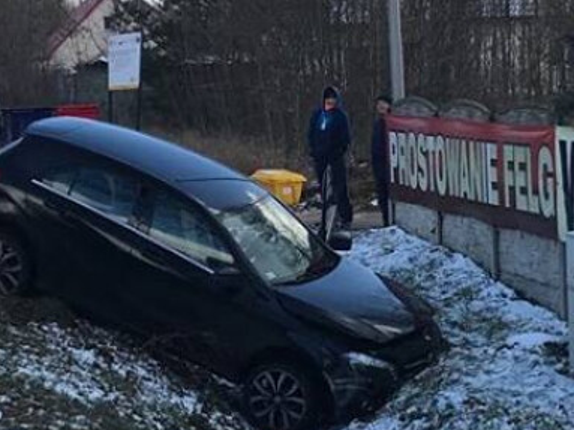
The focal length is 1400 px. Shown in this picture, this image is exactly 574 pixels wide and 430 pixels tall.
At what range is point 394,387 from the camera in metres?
9.65

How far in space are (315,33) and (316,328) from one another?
26.0m

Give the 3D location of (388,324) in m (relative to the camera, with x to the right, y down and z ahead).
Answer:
(0.71, 0.76, 9.73)

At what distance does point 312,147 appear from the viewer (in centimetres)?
1682

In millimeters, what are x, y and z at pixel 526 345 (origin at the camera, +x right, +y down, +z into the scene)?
(1729, 940, 10085)

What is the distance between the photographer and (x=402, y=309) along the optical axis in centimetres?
1004

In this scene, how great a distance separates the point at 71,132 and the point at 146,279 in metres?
1.56

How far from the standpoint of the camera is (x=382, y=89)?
3349 centimetres

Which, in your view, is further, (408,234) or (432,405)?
(408,234)

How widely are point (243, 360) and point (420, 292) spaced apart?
351 cm

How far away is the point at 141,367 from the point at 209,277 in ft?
2.52

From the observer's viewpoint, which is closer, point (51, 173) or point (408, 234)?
point (51, 173)

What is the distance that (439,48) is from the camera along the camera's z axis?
34.7 metres

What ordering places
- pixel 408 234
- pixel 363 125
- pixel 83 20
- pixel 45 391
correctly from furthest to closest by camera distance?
pixel 83 20, pixel 363 125, pixel 408 234, pixel 45 391

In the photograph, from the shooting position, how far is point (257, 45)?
36.4 meters

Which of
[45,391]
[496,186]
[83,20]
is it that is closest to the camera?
[45,391]

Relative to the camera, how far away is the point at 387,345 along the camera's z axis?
960 cm

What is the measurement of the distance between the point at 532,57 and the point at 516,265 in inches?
920

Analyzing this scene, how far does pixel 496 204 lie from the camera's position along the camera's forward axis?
12.4 meters

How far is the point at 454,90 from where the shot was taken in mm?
34259

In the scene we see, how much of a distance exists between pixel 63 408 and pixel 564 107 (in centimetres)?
944

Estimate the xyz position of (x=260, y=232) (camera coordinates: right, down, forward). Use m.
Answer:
(-0.20, 0.13, 10.34)

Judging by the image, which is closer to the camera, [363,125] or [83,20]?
[363,125]
